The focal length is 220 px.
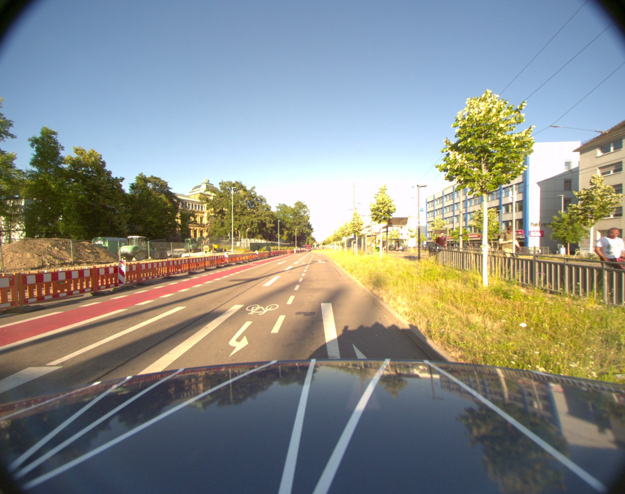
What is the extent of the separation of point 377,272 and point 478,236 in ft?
170

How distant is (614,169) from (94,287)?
5235cm

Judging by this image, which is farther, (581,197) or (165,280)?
(581,197)

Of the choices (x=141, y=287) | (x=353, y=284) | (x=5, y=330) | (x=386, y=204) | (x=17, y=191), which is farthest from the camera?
(x=17, y=191)

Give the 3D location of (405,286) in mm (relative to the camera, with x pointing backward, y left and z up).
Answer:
(-7679, -3208, -1300)

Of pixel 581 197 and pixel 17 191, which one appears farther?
pixel 17 191

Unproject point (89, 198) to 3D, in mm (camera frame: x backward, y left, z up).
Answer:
(-36125, 36919, 8315)

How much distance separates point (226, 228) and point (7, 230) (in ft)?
138

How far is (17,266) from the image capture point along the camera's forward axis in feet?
44.4

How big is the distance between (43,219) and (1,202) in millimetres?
16474

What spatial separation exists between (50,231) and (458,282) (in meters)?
46.8

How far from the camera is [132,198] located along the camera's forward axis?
42009 mm

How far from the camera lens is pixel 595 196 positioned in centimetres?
1465

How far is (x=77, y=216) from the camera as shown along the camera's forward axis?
31.5 meters

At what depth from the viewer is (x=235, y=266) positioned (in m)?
20.9

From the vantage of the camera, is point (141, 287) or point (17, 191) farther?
point (17, 191)

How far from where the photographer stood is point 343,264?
16561 mm

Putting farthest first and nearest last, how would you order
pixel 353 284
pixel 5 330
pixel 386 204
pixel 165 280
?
pixel 386 204
pixel 165 280
pixel 353 284
pixel 5 330

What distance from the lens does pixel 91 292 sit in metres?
8.33

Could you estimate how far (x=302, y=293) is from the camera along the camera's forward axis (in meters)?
7.86

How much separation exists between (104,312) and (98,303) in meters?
1.99

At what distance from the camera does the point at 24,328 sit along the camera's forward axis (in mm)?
5190

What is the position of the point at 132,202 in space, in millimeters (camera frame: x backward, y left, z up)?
(-41339, 34171, 8792)
